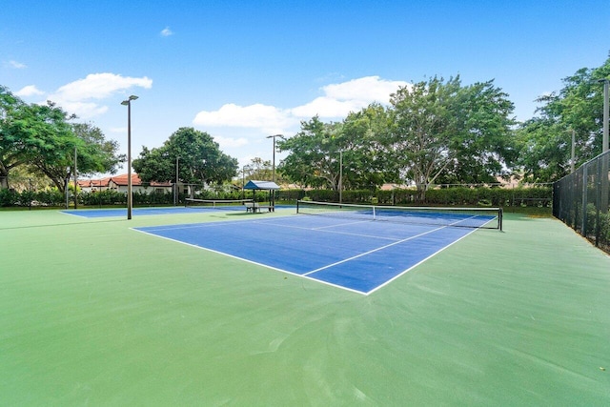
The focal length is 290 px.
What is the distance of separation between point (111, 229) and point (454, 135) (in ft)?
85.2

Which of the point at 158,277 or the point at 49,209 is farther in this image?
the point at 49,209

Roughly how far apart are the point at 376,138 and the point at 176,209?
19915 mm

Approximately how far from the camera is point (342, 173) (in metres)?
33.2

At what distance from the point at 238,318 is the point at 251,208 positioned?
54.8ft

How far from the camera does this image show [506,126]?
2689cm

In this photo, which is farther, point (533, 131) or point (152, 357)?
point (533, 131)

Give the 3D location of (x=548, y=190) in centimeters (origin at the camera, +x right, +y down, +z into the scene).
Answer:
(1843, -101, 2222)

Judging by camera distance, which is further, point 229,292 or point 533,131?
point 533,131

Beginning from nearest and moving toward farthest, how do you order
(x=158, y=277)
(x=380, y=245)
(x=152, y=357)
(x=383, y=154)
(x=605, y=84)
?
1. (x=152, y=357)
2. (x=158, y=277)
3. (x=380, y=245)
4. (x=605, y=84)
5. (x=383, y=154)

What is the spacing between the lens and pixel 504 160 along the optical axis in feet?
90.5

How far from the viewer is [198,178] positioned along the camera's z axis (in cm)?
3672

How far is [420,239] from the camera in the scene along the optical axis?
9.45m

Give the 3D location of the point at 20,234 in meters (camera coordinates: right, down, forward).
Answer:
(-9.62, 1.06, 9.93)

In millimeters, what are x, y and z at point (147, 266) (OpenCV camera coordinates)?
(-3123, 1246, 5812)

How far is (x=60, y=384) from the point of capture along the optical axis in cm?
222

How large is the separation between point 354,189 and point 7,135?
103 feet

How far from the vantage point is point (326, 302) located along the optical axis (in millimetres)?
3969

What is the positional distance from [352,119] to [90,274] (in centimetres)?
3196

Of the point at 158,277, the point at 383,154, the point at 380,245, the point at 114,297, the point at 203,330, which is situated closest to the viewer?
the point at 203,330

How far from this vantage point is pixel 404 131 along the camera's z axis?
91.3ft

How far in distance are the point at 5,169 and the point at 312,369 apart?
3435cm

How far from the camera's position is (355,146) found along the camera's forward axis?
32781 mm
